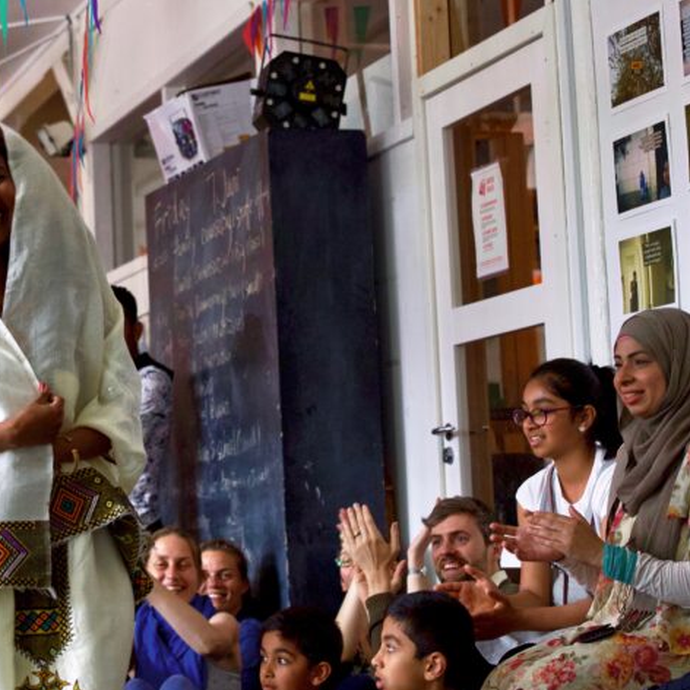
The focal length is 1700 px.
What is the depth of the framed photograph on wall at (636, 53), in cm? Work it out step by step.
Opposite edges: (658, 12), (613, 107)
Actual size ≈ 24.1 cm
Size in the image = √((658 − 613)² + (107 − 12)²) = 105 px
Distance = focal length × actual size ÷ size in the image = 1700 × 24.1 ÷ 105 = 390.2 cm
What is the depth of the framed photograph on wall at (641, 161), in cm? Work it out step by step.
Opposite edges: (638, 130), (644, 205)
Actual size ≈ 17.4 cm
Size in the image = √((644 − 638)² + (205 − 130)²) = 75 px
Distance = focal length × actual size ÷ size in the image = 1700 × 17.4 ÷ 75 = 394.4 cm
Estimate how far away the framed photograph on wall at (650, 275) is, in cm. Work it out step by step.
Opposite edges: (647, 232), (647, 309)
Actual size ≈ 17.5 cm
Size in the image = 309 − 232 = 77 px
Distance = focal length × actual size ÷ size in the image = 1700 × 17.5 ÷ 77 = 386.4 cm
